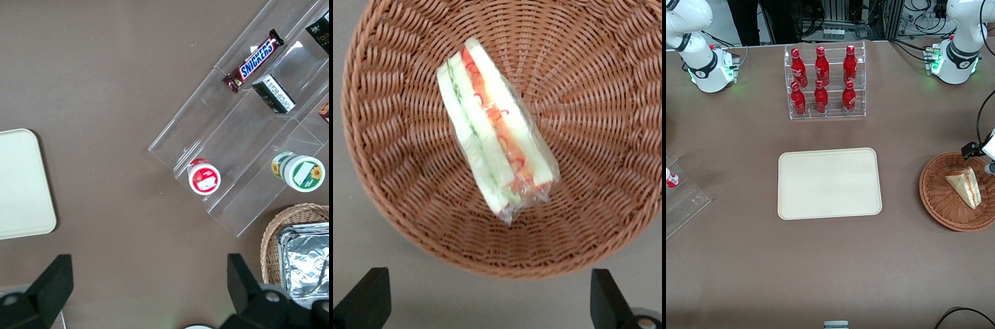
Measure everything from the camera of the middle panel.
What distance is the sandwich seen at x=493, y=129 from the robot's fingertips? about 0.106 metres
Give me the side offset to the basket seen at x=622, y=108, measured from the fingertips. 0.109 metres right
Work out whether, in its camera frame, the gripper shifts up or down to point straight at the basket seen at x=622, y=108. up
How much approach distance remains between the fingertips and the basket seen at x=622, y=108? about 0.167 metres
